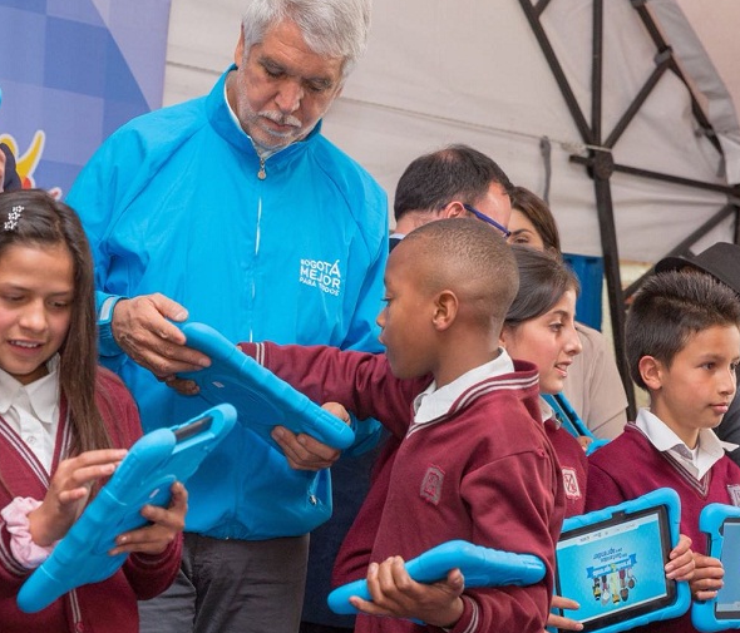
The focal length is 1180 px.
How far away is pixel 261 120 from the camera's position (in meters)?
2.26

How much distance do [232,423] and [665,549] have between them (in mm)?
1156

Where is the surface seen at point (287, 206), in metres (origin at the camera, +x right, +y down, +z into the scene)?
(-0.16, -0.22, 2.37)

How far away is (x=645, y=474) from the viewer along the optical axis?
103 inches

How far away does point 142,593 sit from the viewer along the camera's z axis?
191 cm

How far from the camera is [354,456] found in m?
2.84

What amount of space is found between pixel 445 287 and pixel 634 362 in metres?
1.05

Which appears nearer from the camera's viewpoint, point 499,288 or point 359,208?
point 499,288

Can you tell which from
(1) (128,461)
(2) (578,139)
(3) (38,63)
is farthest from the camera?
(2) (578,139)

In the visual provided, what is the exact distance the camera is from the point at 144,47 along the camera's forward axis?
13.3 feet

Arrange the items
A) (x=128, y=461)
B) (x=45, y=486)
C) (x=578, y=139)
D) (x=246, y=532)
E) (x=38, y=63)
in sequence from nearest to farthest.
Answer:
(x=128, y=461) → (x=45, y=486) → (x=246, y=532) → (x=38, y=63) → (x=578, y=139)

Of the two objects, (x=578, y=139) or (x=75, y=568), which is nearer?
(x=75, y=568)

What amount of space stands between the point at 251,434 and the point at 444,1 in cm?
347

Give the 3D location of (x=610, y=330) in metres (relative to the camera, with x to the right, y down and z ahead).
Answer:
(1.21, 0.07, 5.98)

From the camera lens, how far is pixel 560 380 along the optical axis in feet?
8.25

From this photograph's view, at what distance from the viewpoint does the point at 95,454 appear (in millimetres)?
1524

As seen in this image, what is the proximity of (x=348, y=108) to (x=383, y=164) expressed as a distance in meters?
0.28

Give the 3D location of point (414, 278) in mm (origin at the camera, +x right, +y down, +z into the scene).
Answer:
(77, -65, 2059)

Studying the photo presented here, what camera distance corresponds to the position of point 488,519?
179 centimetres

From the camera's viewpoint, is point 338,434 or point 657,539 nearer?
point 338,434

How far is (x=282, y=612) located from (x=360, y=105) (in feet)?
9.88

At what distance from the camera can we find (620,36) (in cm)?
596

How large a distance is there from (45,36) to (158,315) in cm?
211
